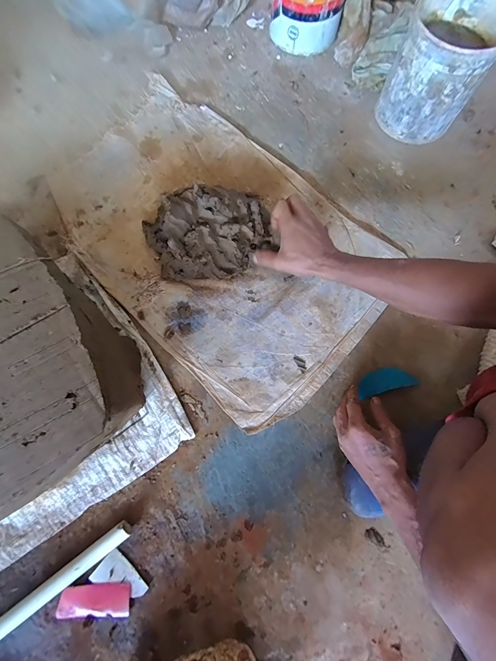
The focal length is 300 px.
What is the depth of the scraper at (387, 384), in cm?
54.0
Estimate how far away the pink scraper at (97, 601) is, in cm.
46.2
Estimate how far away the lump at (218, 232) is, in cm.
56.5
